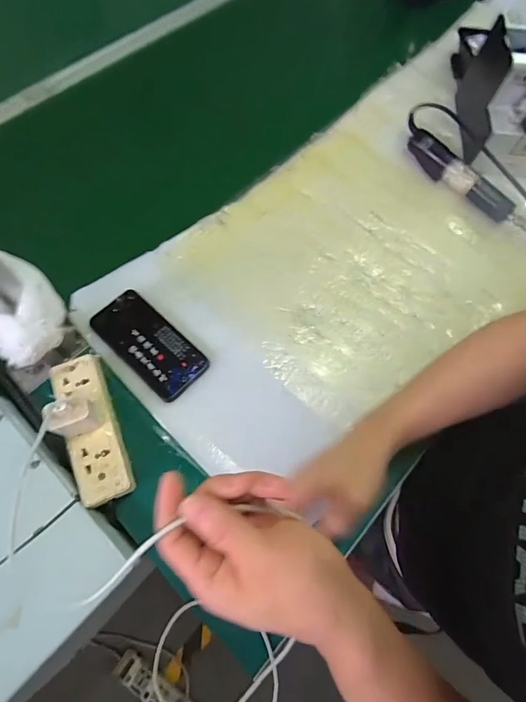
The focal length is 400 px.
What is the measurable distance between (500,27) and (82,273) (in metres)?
1.049

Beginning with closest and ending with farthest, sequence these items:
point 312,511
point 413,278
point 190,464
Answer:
point 312,511 < point 190,464 < point 413,278

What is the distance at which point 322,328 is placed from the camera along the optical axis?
0.542 m

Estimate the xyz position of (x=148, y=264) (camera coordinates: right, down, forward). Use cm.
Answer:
(-16.1, -12.2, 55.4)

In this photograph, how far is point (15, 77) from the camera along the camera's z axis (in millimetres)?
1091

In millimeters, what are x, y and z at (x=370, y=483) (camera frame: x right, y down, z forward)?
(100, 124, 380)

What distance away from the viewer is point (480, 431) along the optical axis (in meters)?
0.493

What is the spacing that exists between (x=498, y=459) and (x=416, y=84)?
67.4cm

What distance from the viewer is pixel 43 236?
0.977 m

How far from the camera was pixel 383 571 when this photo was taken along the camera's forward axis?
0.563 m

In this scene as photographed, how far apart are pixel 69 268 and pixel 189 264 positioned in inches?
25.87

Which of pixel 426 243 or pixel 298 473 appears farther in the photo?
pixel 426 243

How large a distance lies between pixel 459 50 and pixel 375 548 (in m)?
0.914

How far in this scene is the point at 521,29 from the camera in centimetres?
58.6

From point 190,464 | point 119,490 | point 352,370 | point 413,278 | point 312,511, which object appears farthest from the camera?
point 413,278

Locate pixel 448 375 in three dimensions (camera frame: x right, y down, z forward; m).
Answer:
(0.186, 0.024, 0.405)

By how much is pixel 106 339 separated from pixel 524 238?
2.044ft

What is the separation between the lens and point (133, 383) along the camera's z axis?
493 millimetres

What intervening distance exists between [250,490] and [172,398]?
249 mm

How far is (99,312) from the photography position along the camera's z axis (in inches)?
20.16

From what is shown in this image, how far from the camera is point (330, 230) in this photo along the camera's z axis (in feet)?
1.990

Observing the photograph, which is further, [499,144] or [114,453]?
[499,144]

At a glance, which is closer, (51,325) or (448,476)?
(51,325)
